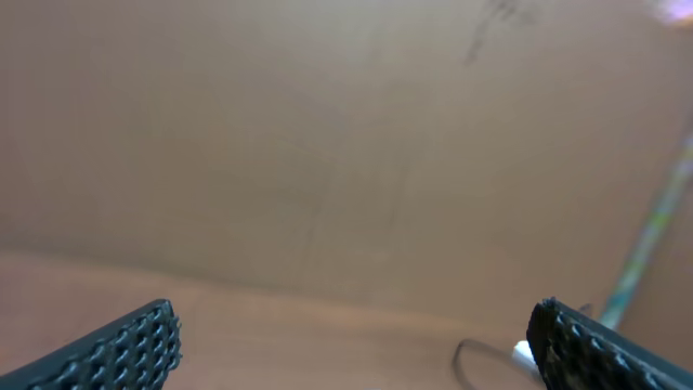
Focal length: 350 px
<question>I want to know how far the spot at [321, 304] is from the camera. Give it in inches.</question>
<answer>25.9 inches</answer>
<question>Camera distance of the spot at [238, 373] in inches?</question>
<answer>16.7 inches</answer>
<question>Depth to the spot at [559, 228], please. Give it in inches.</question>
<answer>31.6 inches</answer>
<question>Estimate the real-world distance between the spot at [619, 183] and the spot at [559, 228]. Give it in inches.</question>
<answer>7.4 inches</answer>
